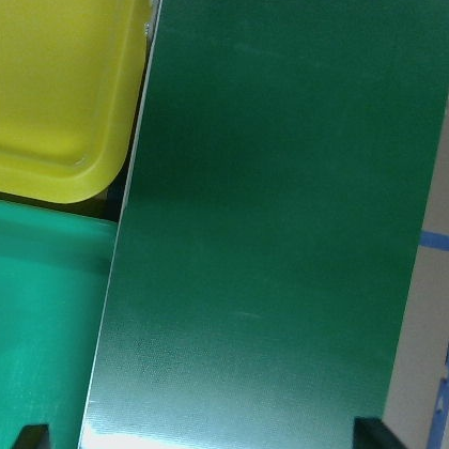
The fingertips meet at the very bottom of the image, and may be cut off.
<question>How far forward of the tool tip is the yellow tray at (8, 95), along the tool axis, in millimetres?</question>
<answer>157 millimetres</answer>
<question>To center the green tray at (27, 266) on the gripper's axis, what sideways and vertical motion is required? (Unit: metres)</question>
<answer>Left 0.095 metres and up 0.033 metres</answer>
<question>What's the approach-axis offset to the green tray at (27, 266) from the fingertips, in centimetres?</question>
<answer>15.0 centimetres</answer>
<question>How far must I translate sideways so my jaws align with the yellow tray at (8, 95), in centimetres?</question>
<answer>Left 10.5 centimetres</answer>
